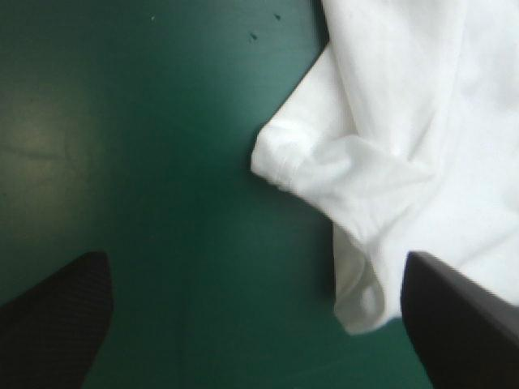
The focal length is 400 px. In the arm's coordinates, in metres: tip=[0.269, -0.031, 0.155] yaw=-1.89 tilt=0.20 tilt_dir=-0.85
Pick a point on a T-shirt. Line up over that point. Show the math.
T-shirt: at (395, 137)
Going straight down, the gripper lands at: (242, 209)
Error right in the image ≈ 0.064 m
Error up in the image ≈ 0.036 m
Image right, in the arm's axes = (cos(yaw), sin(yaw)) = (cos(-1.89), sin(-1.89)) = (-0.314, -0.949)
Image up, in the arm's axes = (-sin(yaw), cos(yaw)) = (0.949, -0.314)
Move = error right × image right + error up × image up = 0.064 × (-0.314, -0.949) + 0.036 × (0.949, -0.314) = (0.014, -0.072) m
New position = tip + move = (0.269, -0.031) + (0.014, -0.072) = (0.283, -0.103) m
Length of the move = √(0.014² + (-0.072)²) = 0.073 m
Lined up already (within 0.02 m)? 0.073 ≥ 0.02, so no
